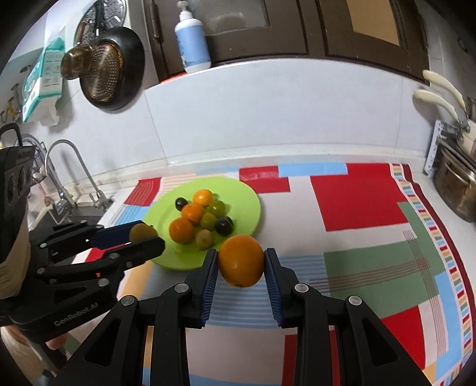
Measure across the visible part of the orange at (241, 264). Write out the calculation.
Actual span ≈ 3.4 cm
Edges: (241, 234), (241, 287)
Span in the image = 287 - 234 = 53 px
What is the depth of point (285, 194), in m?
0.340
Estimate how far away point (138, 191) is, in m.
0.422
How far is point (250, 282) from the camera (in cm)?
10.4
